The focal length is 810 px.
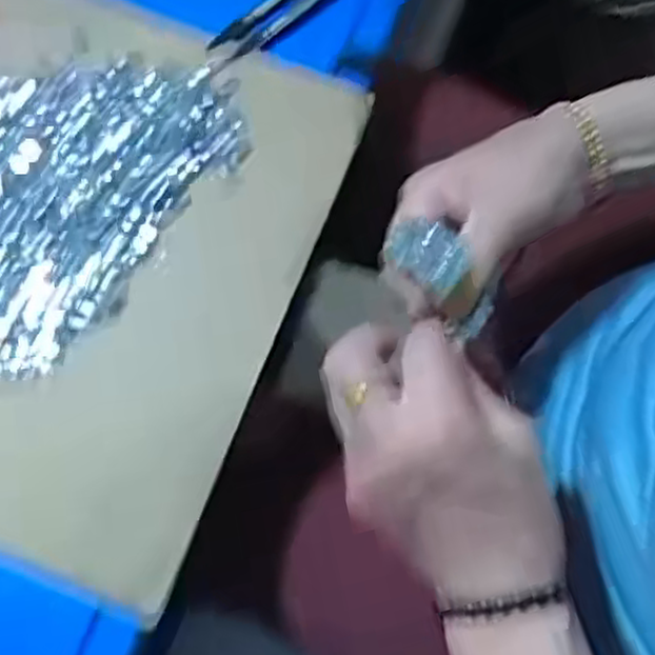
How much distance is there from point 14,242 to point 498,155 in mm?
236

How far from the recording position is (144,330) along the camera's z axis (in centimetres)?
41.3

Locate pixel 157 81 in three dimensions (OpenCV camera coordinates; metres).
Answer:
(-0.091, -0.132, 0.421)

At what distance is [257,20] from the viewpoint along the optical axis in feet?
1.44

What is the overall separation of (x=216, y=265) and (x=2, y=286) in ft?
0.36

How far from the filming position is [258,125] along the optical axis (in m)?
0.43

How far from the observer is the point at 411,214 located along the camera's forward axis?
364mm

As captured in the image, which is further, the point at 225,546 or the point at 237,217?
the point at 225,546

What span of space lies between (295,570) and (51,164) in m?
0.29

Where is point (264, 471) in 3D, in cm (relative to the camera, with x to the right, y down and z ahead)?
(-3.8, 8.7, 49.5)

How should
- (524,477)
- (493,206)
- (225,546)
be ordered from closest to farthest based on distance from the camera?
(524,477) → (493,206) → (225,546)

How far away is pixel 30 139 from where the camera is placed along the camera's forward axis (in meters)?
0.40

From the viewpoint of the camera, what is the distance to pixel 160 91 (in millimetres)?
419

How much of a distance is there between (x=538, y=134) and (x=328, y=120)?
0.13 meters

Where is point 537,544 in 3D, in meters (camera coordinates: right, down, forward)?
(0.077, 0.080, 0.307)

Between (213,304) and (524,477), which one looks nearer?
(524,477)

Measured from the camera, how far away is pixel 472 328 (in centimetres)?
37.2

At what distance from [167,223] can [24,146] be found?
0.08m

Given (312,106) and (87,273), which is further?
(312,106)

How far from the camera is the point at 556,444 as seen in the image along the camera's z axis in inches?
16.26

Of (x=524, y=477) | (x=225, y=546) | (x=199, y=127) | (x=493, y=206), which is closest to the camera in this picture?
(x=524, y=477)

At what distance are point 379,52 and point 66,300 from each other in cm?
22.4

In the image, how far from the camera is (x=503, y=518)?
0.30 m
